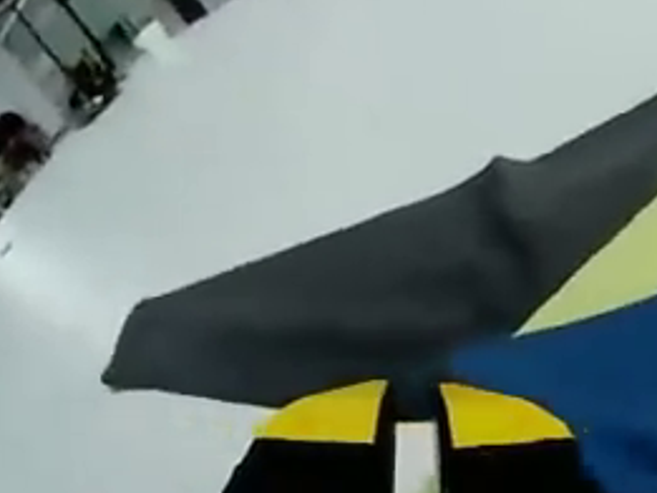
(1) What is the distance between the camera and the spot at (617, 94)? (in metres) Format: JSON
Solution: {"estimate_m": 0.260}
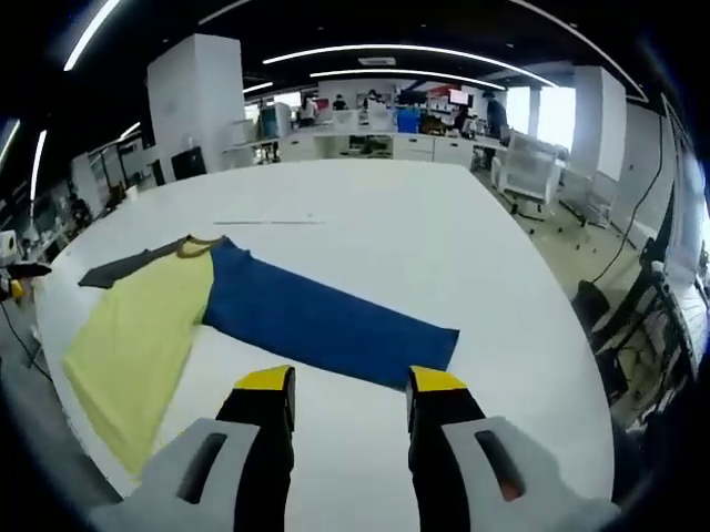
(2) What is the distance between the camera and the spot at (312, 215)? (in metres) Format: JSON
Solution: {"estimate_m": 0.501}
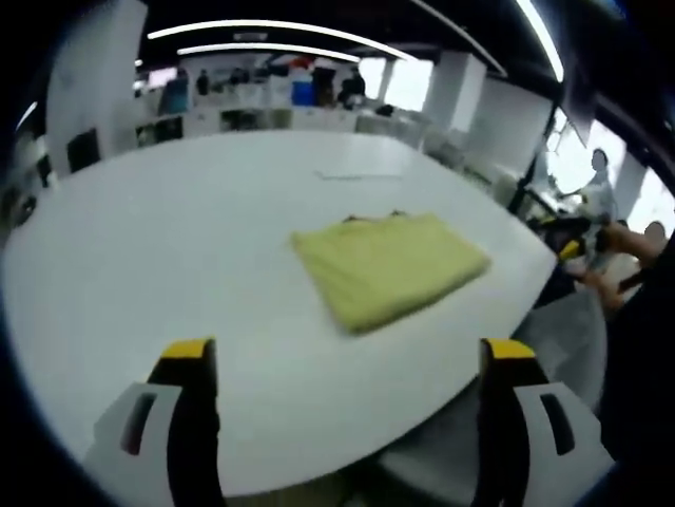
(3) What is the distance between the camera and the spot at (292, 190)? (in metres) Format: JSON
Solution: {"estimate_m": 0.516}
